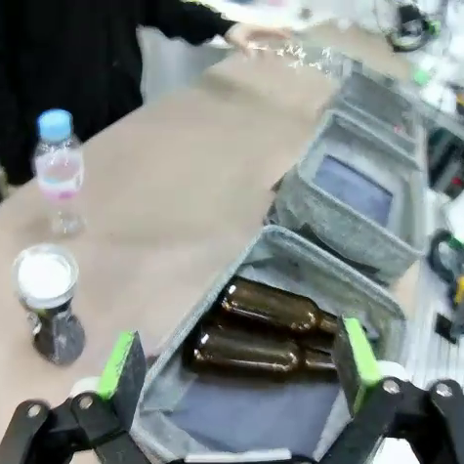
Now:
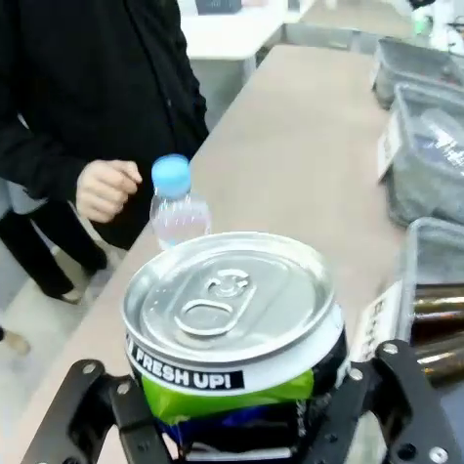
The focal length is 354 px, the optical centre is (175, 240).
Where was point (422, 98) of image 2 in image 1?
[355, 129]
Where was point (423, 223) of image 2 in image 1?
[276, 229]
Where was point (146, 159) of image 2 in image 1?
[81, 110]
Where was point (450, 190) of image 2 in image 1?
[323, 212]
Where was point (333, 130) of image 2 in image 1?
[257, 133]
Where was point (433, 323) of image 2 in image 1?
[248, 317]
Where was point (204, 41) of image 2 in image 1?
hidden
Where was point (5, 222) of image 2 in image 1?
out of view
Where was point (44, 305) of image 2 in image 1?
out of view
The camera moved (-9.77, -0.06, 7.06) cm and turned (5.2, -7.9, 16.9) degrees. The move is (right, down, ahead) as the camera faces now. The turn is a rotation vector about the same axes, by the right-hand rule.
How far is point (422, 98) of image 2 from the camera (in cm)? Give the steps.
Match in image 1: (355, 129)
Lens distortion: too large to triangulate
Estimated depth: about 49.5 cm
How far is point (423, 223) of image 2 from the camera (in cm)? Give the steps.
Match in image 1: (276, 229)
Lens distortion: too large to triangulate
Estimated depth: about 31.7 cm
